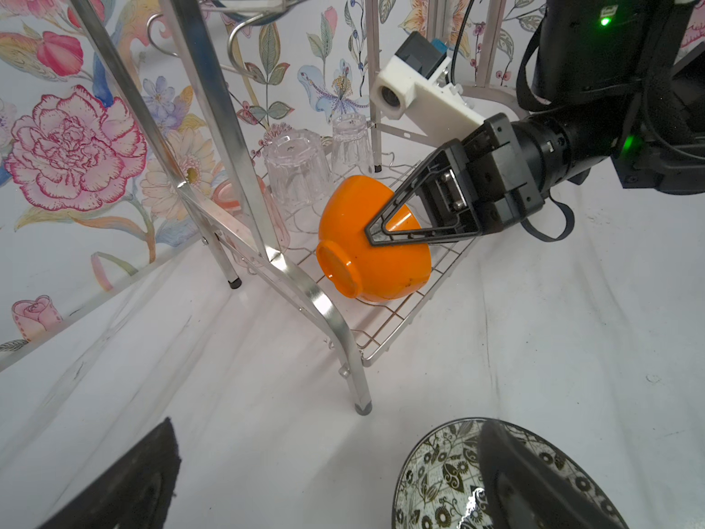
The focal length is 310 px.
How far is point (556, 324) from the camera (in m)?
0.31
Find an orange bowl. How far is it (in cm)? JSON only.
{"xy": [373, 274], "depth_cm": 24.5}
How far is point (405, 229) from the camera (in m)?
0.23
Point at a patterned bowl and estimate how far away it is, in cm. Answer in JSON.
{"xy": [440, 484], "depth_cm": 20.4}
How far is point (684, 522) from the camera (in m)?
0.21
